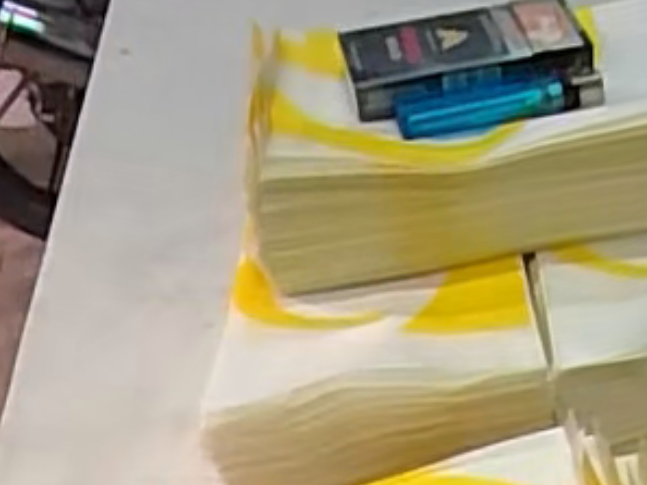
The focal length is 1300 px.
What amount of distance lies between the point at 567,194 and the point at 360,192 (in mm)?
81

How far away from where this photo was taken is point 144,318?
70.4 cm

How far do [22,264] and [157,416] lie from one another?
1.843 m

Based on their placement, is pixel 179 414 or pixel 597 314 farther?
pixel 179 414

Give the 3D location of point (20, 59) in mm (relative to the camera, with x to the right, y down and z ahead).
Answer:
(-502, -304, 2254)

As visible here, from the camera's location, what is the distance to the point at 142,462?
23.38 inches

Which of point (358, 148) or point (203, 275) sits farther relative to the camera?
point (203, 275)

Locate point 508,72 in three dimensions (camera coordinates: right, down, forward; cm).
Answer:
(7.4, -6.8, 51.8)

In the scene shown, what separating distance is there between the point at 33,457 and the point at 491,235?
0.767 ft

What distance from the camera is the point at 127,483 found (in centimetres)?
58.9

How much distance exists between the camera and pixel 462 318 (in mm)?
469

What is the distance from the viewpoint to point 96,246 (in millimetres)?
782

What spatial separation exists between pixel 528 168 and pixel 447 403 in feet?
0.357

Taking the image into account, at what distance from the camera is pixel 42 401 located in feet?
2.094

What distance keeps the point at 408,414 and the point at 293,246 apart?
0.108 m

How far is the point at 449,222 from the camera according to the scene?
50.6cm

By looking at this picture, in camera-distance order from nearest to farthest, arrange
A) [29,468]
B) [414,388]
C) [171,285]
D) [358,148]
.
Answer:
[414,388]
[358,148]
[29,468]
[171,285]

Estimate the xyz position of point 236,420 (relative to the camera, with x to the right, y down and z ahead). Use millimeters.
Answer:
(-28, 59, 430)

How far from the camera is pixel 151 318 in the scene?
707 mm

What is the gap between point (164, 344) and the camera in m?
0.680

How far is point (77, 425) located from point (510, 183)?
0.251 metres

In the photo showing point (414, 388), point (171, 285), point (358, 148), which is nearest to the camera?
point (414, 388)

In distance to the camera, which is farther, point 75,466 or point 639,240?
point 75,466
